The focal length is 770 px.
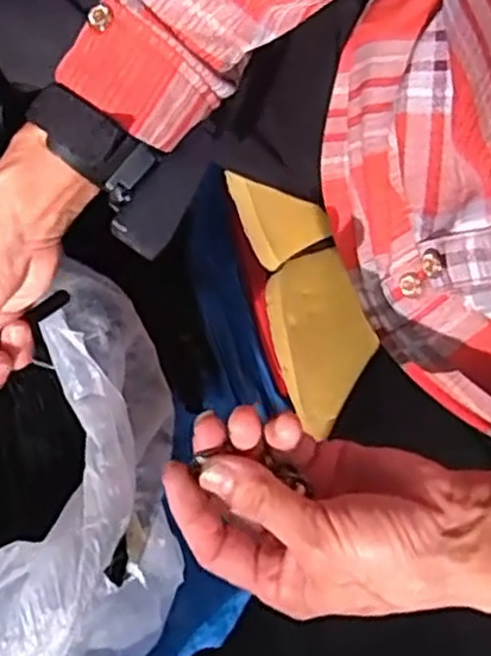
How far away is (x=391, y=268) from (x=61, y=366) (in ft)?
0.662

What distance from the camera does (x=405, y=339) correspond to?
0.460 meters

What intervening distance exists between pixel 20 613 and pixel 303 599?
15.2 cm

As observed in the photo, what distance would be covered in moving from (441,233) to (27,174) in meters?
0.195

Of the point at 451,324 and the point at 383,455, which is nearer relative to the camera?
the point at 383,455

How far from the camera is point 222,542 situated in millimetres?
351

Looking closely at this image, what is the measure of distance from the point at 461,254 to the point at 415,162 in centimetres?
5.7

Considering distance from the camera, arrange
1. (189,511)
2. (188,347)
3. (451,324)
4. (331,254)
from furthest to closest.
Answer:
(188,347) → (331,254) → (451,324) → (189,511)

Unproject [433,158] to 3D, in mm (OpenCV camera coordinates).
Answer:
(93, -84, 375)

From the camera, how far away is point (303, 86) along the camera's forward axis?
50.9 centimetres

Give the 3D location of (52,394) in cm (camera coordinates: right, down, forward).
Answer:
(-12.3, 4.0, 49.7)

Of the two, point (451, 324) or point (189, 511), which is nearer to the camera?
point (189, 511)

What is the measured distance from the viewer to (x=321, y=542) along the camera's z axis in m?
0.321

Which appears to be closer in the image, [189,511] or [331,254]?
[189,511]

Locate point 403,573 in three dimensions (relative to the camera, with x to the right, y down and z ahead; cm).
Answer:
(6.0, 9.2, 31.9)

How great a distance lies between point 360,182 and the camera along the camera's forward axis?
443 mm

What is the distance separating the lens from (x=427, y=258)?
359 millimetres

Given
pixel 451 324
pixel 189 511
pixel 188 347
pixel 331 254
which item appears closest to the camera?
pixel 189 511

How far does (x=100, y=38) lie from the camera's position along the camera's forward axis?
337mm

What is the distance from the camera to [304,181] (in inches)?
20.95

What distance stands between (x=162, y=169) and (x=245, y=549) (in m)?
0.182

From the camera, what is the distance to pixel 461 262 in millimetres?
348

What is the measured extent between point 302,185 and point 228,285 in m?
0.256
